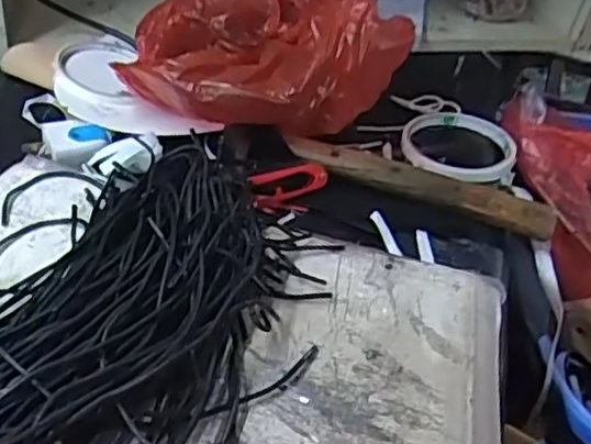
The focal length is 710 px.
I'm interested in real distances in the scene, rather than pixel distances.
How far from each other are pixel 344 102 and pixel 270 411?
245 millimetres

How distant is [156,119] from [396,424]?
31.7cm

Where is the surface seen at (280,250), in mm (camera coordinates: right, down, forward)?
(-9, 16, 413)

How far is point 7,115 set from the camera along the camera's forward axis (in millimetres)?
539

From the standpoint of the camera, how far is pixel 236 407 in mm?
330

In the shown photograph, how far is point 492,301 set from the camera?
1.411ft

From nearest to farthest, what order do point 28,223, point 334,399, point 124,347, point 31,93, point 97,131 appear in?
point 124,347, point 334,399, point 28,223, point 97,131, point 31,93

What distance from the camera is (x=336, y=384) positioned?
35.3 centimetres

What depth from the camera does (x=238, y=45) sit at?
23.66 inches

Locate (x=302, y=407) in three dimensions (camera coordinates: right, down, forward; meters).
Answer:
(0.003, 0.089, 0.340)

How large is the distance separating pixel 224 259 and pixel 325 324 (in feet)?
0.214

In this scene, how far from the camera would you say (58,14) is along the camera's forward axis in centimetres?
62.3

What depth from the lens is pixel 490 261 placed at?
49.4cm

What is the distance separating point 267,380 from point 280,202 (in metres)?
0.171

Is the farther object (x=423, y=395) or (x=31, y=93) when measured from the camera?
(x=31, y=93)

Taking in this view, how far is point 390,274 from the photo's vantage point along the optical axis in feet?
1.379

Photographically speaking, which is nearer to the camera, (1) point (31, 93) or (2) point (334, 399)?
(2) point (334, 399)

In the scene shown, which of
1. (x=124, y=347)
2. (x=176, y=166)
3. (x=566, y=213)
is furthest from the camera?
(x=566, y=213)

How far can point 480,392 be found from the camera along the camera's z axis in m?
0.367

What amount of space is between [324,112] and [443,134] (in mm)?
149

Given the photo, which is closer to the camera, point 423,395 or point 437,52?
point 423,395

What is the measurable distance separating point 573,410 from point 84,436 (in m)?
0.373

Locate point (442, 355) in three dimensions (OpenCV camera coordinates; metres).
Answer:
(0.076, 0.071, 0.381)
